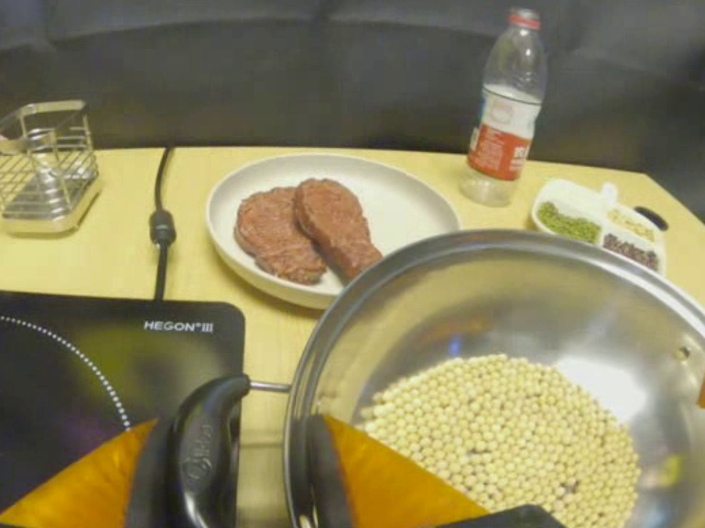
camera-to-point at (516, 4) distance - 43.6 cm.
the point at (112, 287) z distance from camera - 28.8 cm.
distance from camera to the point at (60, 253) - 30.5 cm.
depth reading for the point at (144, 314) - 19.8 cm.
